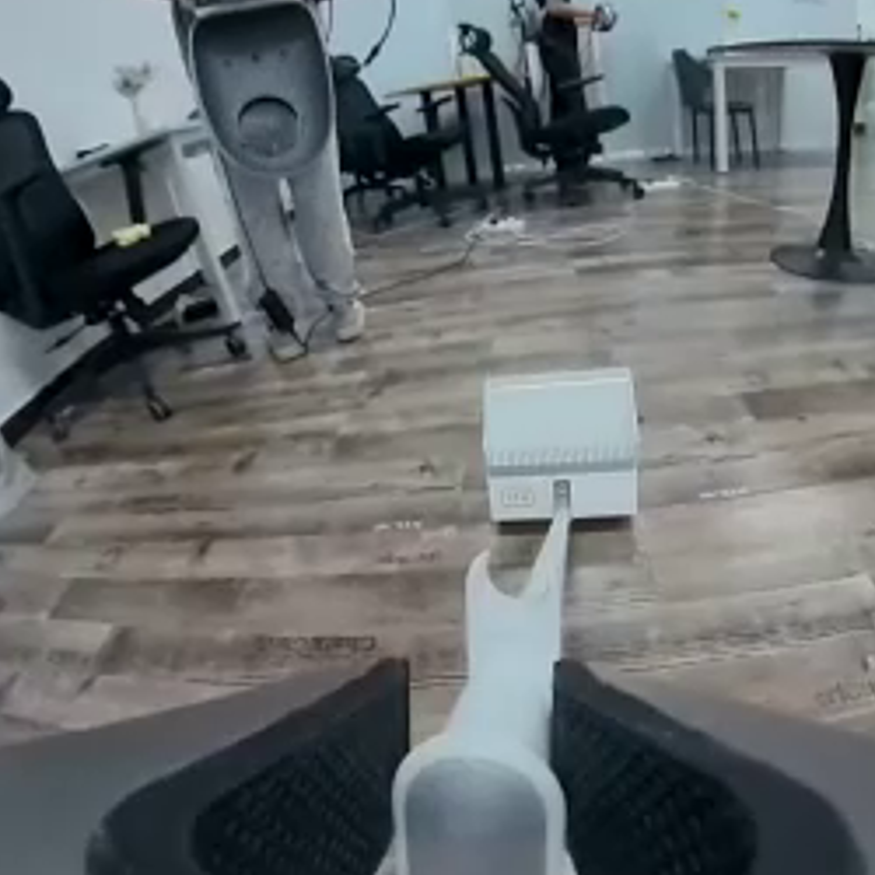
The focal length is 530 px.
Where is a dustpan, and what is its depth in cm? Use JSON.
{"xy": [561, 442], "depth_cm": 73.3}
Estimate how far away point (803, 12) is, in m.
3.219
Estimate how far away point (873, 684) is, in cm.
49.8
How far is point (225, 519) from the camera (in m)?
0.927
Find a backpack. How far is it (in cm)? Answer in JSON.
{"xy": [232, 26], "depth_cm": 102.3}
